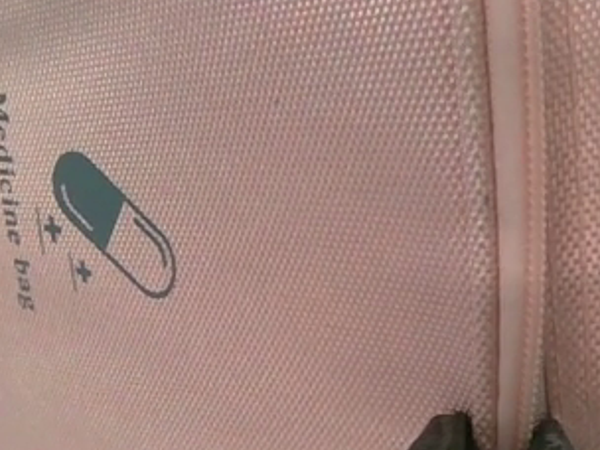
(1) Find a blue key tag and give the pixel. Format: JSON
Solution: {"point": null}
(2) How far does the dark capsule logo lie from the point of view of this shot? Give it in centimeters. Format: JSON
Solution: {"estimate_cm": 19.5}
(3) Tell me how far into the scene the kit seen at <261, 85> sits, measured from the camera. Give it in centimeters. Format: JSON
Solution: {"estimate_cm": 15.5}
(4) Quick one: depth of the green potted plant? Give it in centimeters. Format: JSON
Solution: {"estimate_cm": null}
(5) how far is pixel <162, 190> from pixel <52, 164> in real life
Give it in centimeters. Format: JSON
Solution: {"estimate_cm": 3.5}
